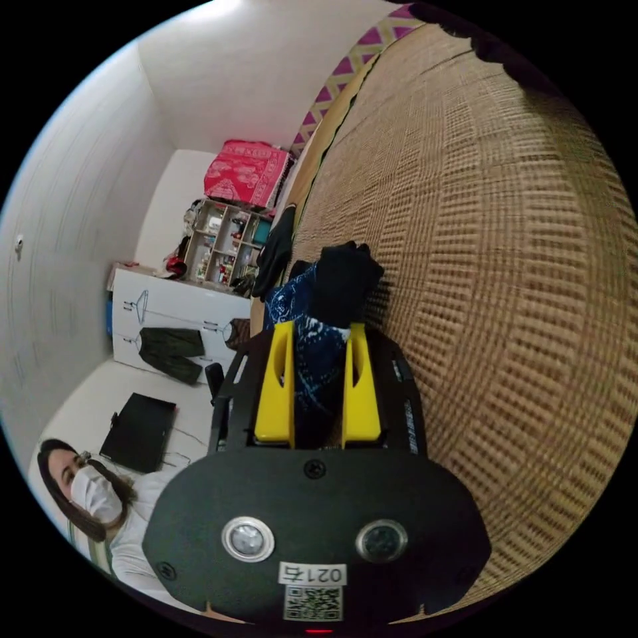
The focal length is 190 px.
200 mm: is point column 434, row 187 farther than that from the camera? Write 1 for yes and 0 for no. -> 0
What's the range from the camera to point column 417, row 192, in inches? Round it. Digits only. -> 5
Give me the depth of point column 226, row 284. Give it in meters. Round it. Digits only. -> 2.57
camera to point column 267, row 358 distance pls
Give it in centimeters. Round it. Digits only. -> 9
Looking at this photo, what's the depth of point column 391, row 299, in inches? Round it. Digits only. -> 6
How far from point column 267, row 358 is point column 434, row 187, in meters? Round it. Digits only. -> 0.18
